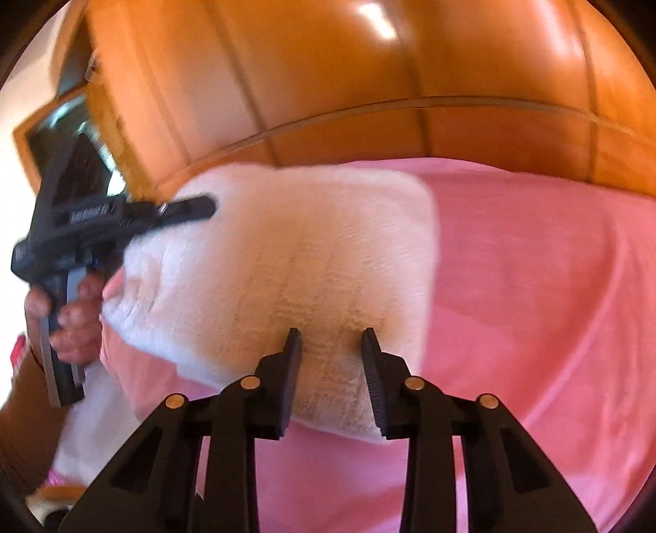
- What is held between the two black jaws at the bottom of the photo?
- Nothing, the jaws are open
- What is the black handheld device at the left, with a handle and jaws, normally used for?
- It is used for gripping and picking things up.
- Guess how far the spot at (306, 460) is from the lens.
- 14.6 centimeters.
- What is the distance between the spot at (278, 84) and the pink bedspread seen at (532, 287), measured point to point?
- 59.6 centimeters.
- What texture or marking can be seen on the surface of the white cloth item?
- It has a fuzzy, towel-like texture with faint lines across it.
